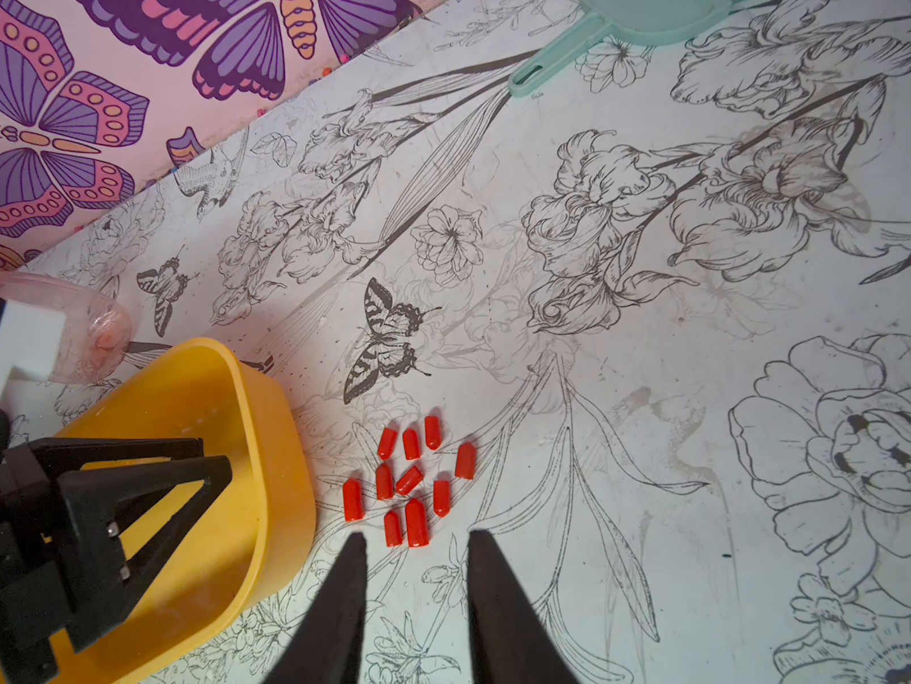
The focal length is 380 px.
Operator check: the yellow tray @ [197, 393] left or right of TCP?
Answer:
left
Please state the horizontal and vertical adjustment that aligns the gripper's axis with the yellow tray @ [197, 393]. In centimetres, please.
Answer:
left by 16.6 cm, then down by 7.6 cm
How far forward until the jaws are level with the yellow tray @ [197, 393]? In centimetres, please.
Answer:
around 17.5 cm
